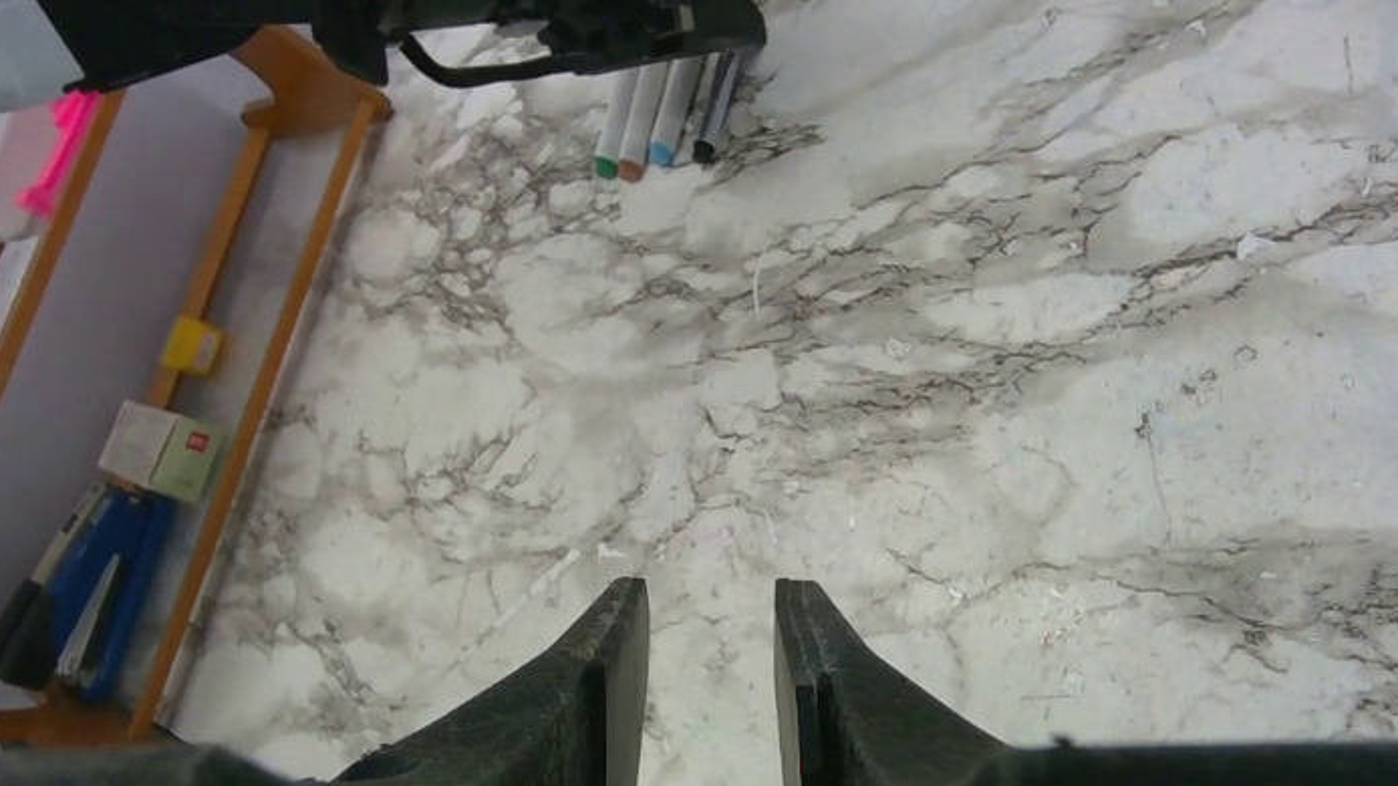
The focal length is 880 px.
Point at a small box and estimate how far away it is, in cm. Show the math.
Position in the image: (162, 444)
Edges: (148, 488), (175, 414)
Size in pixels = sqrt((175 - 148)**2 + (488 - 414)**2) = 79 px
Real size ~ 5.4 cm
Distance = focal length * real size / size in pixels = 880 * 5.4 / 79 = 60.2 cm
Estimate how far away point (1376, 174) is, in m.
0.260
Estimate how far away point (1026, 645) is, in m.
0.280
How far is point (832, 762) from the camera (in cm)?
7.3
